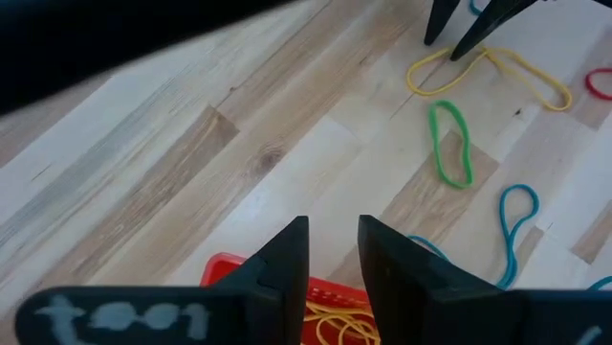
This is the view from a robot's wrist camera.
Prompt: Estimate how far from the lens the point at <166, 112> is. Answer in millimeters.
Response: approx. 270 mm

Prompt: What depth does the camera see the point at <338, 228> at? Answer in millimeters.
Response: approx. 234 mm

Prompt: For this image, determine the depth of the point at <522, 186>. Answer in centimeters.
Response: approx. 23.7 cm

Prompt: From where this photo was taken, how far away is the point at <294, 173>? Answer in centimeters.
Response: approx. 24.8 cm

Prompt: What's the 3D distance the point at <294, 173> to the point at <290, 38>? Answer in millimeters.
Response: approx. 134 mm

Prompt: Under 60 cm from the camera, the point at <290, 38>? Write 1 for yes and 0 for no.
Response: 1

